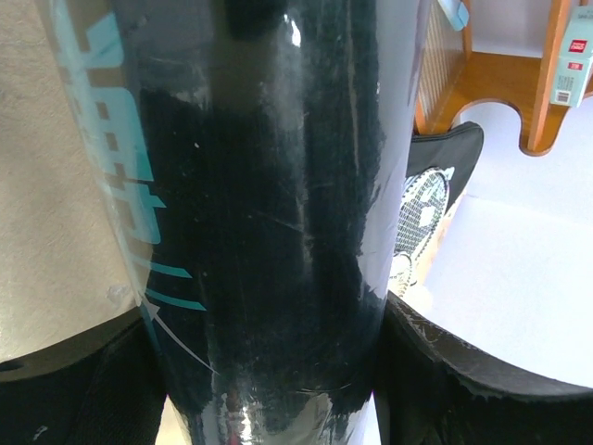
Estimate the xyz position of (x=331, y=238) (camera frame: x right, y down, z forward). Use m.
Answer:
(0.007, 0.003, 0.077)

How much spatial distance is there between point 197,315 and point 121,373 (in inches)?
1.12

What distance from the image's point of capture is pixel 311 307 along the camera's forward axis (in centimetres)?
8.3

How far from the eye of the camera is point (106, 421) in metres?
0.09

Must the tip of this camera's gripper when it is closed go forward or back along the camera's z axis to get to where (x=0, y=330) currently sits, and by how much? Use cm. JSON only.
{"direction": "forward", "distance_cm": 5.5}

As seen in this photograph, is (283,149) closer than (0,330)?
Yes

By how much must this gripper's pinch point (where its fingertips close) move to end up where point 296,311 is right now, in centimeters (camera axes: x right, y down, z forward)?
(0.5, -0.8, -6.6)

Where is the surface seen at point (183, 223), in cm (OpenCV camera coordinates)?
(-2.0, 0.0, 7.1)

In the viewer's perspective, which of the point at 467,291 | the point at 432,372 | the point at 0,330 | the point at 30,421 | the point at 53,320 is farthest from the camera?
the point at 467,291

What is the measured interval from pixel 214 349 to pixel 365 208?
4.4cm

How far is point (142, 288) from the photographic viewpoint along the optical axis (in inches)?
3.37

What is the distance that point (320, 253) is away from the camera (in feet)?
0.26

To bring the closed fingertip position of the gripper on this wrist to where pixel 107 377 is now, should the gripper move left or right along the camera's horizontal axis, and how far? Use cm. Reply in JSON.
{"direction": "left", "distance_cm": 3.6}

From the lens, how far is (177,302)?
0.268ft

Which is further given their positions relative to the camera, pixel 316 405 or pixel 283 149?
pixel 316 405

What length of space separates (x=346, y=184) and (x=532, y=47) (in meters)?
0.64

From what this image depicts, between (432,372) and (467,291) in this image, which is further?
(467,291)

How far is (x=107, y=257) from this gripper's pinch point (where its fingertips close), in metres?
0.14

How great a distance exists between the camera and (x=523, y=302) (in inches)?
34.46

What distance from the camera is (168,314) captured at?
8.5 centimetres

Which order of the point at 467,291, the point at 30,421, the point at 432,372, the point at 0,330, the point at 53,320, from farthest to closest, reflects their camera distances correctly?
the point at 467,291 → the point at 53,320 → the point at 0,330 → the point at 432,372 → the point at 30,421

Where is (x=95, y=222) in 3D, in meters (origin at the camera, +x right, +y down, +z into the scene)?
(-0.113, 0.000, 0.226)

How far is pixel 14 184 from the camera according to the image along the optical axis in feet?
0.61

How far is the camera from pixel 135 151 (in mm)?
66

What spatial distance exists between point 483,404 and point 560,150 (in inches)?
31.61

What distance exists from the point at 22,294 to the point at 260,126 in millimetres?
205

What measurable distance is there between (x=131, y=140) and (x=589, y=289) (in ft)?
3.37
